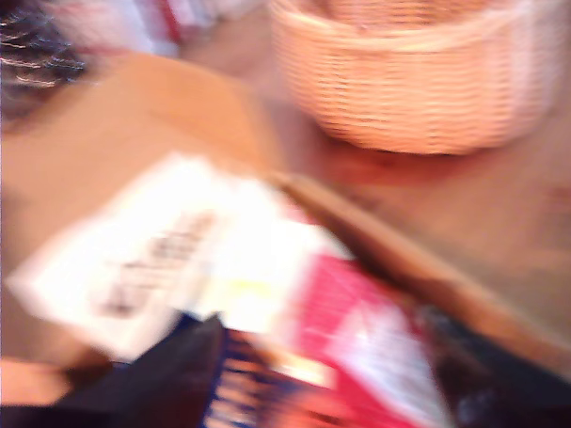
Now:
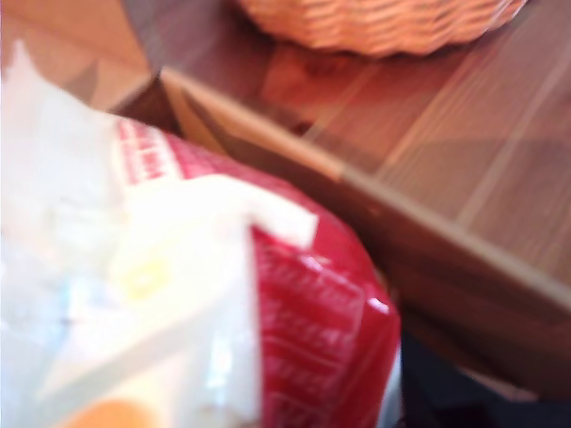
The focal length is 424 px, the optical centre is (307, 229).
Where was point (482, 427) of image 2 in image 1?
on the gripper
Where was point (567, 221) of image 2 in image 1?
out of view
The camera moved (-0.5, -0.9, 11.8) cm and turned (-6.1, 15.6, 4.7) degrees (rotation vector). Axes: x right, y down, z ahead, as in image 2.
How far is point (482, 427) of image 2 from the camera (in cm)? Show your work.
Match in image 1: it moves with the camera, so can't triangulate
Depth by eye: about 5.7 cm
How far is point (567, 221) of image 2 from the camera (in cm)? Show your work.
Match in image 1: out of view, so can't triangulate
Depth by eye: about 20.1 cm
